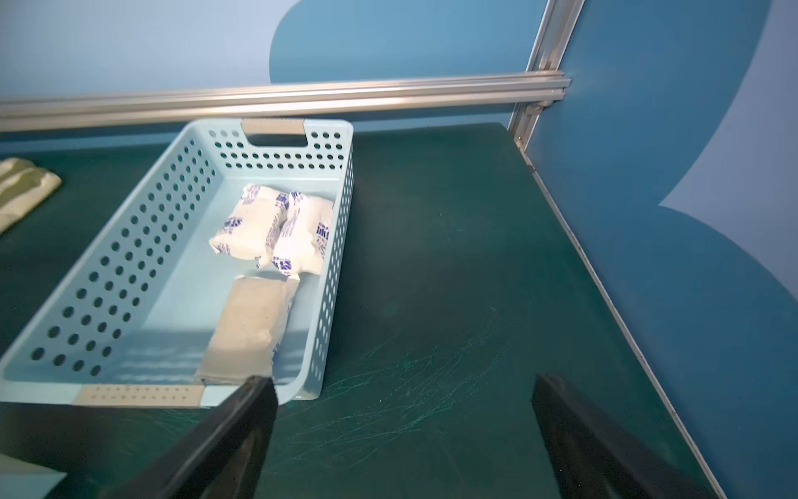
1. depth of the plain beige pouch
(A) 0.12 meters
(B) 0.06 meters
(C) 0.25 meters
C
2. How much left-right adjustment before the fingers are lined up with the plain beige pouch?
(A) left 0.13 meters
(B) right 0.13 meters
A
3. Is the perforated basket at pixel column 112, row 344 still farther away than 0.06 meters along the line the tool tip is pointing?
(A) No
(B) Yes
B
4. What side-to-side motion aligns the claw with the perforated basket?
(A) right 0.27 meters
(B) left 0.27 meters
B
